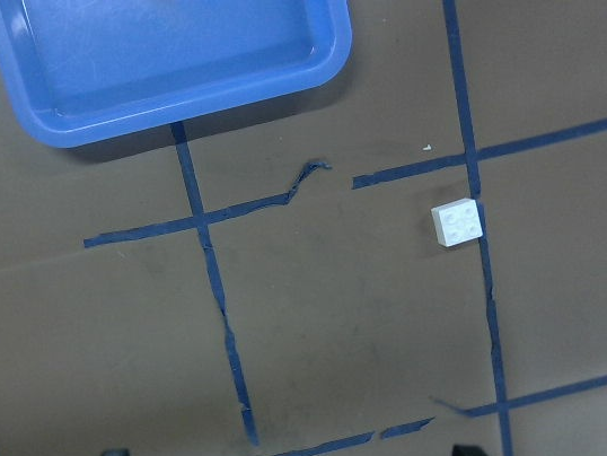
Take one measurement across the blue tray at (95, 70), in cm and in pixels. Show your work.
Real size ≈ 25.1 cm
Edges: (2, 73), (336, 73)
Size in the image = 336 - 2 = 334 px
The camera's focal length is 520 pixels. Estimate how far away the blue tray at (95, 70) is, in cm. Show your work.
Depth = focal length × real size / size in the image = 520 × 25.1 / 334 = 39.1 cm
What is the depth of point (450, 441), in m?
0.501
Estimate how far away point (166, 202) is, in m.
0.442
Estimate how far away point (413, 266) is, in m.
0.464
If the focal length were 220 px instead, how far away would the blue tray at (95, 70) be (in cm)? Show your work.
Depth = focal length × real size / size in the image = 220 × 25.1 / 334 = 16.5 cm
